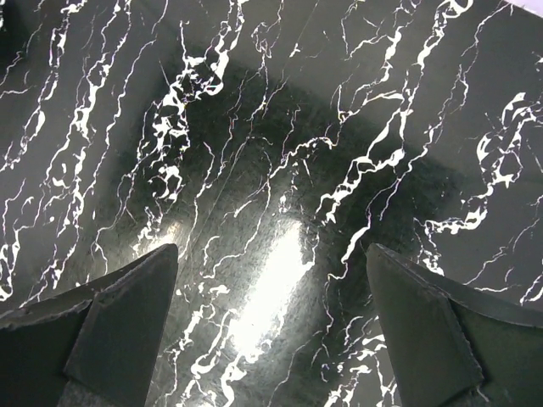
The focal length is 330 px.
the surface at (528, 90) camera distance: 34 centimetres.
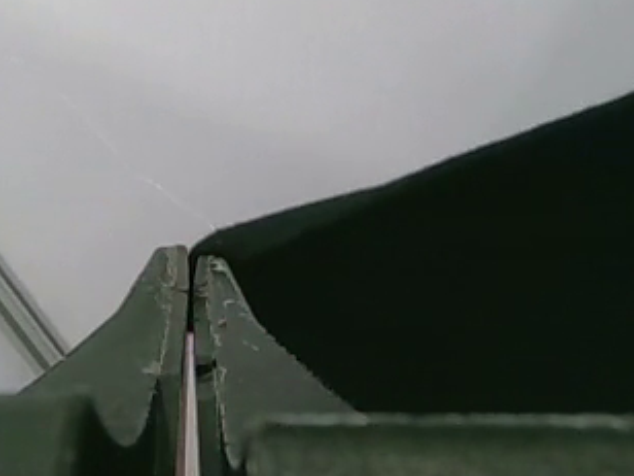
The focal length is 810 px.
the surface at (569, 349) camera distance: 30 centimetres.
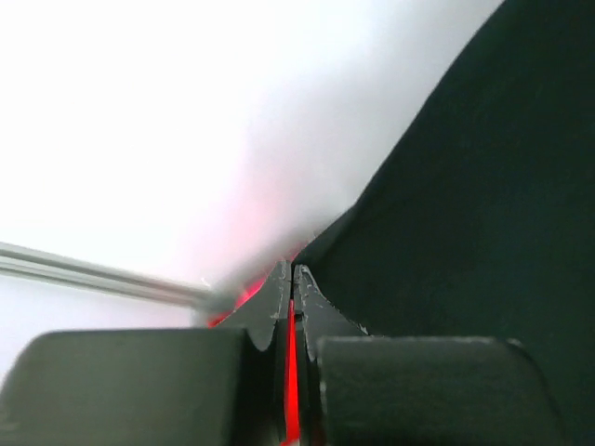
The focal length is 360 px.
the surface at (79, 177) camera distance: 43 centimetres.
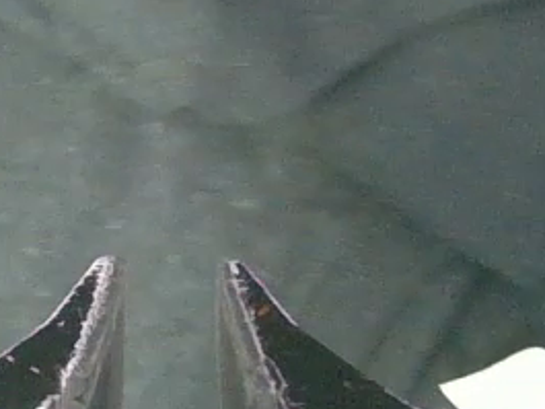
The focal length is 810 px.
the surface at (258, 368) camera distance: 10 centimetres.
